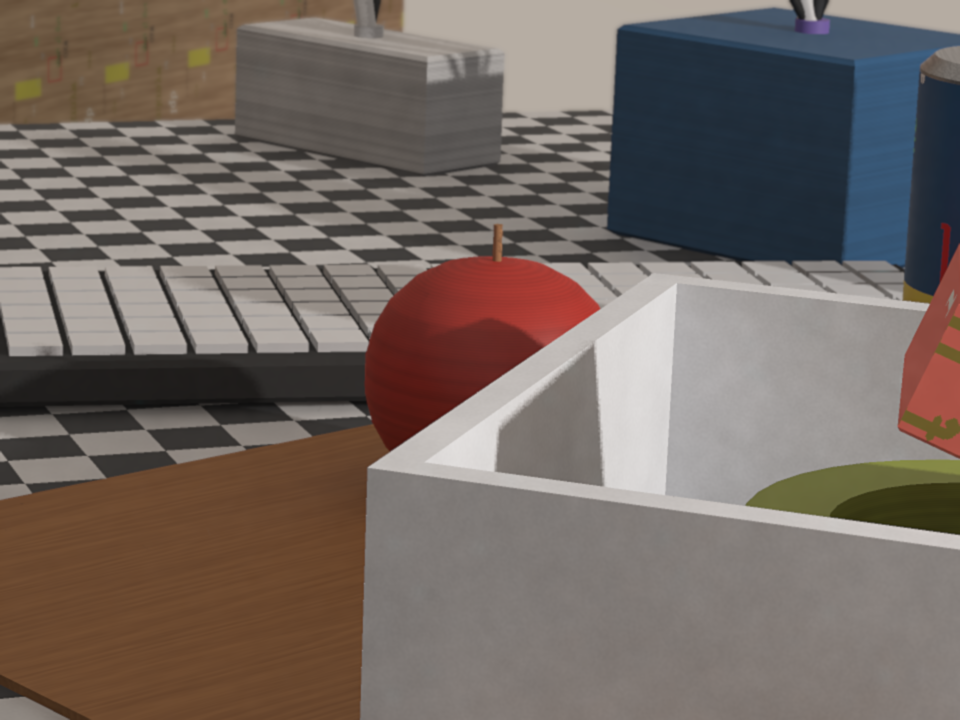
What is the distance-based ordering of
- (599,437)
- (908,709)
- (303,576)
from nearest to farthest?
(908,709), (599,437), (303,576)

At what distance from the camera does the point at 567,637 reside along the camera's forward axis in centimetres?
57.1

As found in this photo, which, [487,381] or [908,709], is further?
[487,381]

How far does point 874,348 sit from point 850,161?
1.240 feet

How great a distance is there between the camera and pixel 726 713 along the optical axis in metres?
0.563

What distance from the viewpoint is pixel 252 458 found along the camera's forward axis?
0.848 meters

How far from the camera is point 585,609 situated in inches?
22.38

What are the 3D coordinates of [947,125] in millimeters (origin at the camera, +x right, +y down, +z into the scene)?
(131, -66, 821)

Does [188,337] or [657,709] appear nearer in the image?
[657,709]

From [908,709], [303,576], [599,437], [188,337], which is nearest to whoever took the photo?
[908,709]

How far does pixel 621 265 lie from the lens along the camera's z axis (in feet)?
3.418

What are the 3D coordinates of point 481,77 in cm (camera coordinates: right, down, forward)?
(0.1, -12.6, 130.9)

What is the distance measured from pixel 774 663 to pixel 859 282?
1.593ft

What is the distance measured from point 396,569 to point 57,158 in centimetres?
75.8

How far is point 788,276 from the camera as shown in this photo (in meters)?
1.035

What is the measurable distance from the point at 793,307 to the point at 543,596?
0.192 m

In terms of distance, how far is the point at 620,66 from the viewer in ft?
3.848

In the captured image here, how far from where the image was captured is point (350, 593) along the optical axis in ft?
2.411

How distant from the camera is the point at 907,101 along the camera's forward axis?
1.126 meters

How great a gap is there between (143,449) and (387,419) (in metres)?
0.095

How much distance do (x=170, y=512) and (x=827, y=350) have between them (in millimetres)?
185

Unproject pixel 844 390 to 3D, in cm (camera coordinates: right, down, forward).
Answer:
(9.2, 0.8, 74.1)
